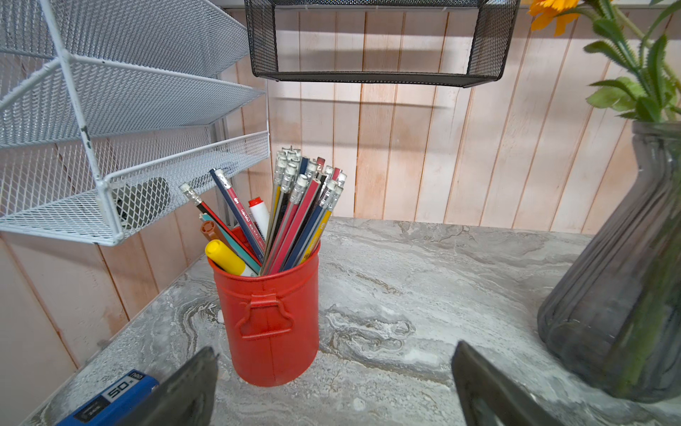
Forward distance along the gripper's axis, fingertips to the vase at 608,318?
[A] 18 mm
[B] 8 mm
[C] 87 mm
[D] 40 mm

[C] 87 mm

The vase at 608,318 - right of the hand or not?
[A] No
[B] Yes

[B] Yes

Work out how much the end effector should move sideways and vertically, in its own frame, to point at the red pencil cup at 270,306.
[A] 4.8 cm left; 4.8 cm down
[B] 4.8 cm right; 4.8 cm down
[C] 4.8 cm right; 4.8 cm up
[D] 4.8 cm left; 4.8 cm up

[A] 4.8 cm left; 4.8 cm down

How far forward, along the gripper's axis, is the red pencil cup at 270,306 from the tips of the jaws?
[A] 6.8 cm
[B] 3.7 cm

[A] 6.8 cm

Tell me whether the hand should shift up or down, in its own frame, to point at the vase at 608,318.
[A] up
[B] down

[B] down

